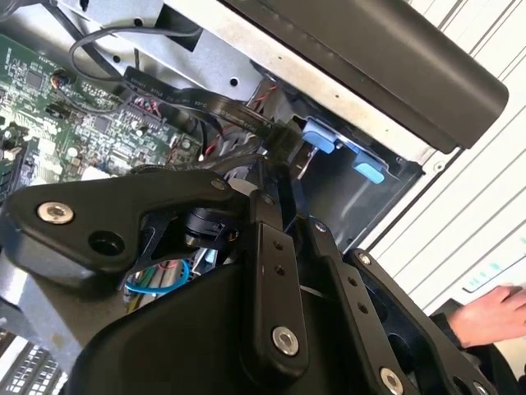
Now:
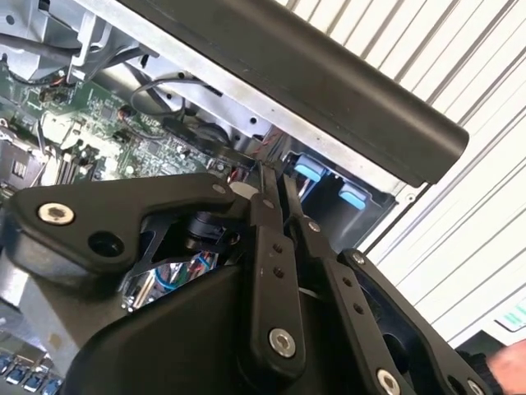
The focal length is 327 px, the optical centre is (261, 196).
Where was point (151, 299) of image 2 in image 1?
hidden
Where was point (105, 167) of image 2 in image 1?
[39, 150]
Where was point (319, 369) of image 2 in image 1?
on the gripper
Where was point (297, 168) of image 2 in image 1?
[304, 136]
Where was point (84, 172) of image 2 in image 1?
[10, 157]
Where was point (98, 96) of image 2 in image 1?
[19, 58]
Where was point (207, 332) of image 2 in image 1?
on the gripper
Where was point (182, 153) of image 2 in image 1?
[138, 129]
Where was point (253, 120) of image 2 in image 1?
[234, 82]
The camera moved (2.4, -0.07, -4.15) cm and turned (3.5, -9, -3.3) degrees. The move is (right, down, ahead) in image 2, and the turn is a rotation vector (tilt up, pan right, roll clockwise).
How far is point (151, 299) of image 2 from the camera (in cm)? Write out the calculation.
Same point in image 1: hidden, so can't triangulate
Estimated depth ~ 43.6 cm
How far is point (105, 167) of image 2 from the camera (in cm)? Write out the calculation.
Same point in image 1: (39, 150)
Lens distortion: small
Without the rotation = (39, 150) rotated by (-3.5, 9, 3.3) degrees = (111, 163)
Disparity in x = 111 - 105 = 6 px, too small to triangulate
Estimated depth ~ 36.7 cm
